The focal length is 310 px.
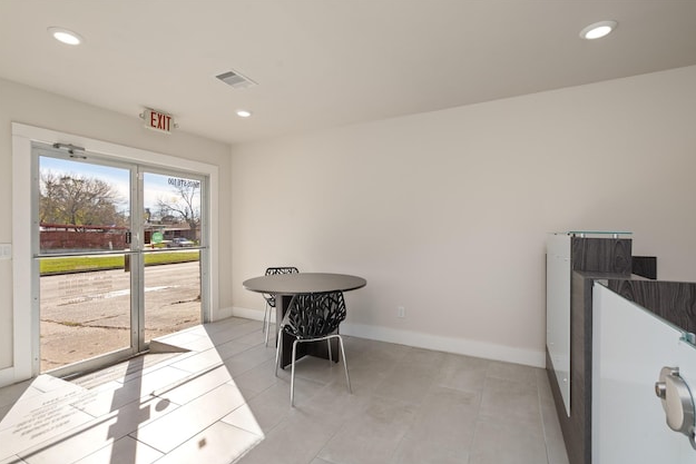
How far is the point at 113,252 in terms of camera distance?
336 cm

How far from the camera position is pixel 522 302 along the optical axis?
2986mm

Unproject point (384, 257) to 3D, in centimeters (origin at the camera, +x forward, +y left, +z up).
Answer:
(366, -44, -30)

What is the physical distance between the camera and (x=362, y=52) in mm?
2282

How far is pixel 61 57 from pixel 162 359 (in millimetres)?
2797

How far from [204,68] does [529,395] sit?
145 inches

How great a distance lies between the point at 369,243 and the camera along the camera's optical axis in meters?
3.76

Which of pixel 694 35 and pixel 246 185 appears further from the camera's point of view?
pixel 246 185

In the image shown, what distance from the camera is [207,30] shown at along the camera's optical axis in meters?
2.03

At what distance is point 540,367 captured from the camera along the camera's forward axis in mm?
2911

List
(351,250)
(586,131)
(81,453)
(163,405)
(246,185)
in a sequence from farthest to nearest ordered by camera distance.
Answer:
(246,185) > (351,250) > (586,131) > (163,405) > (81,453)

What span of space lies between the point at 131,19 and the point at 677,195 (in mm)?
4139

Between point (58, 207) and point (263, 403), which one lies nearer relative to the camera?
point (263, 403)

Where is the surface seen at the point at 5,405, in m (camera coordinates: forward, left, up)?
(2.31, 2.56, -1.30)

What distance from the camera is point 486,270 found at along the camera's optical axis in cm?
314

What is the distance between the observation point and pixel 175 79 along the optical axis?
268 centimetres

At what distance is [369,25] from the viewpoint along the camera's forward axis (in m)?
1.98

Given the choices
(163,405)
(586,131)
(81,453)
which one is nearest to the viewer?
(81,453)

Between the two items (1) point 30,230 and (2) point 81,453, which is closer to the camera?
(2) point 81,453

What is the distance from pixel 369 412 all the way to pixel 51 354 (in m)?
3.04

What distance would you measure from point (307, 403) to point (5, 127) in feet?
11.2

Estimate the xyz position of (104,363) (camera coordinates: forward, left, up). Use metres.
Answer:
(3.23, 2.54, -1.37)

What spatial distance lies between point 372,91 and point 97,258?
3.29 m
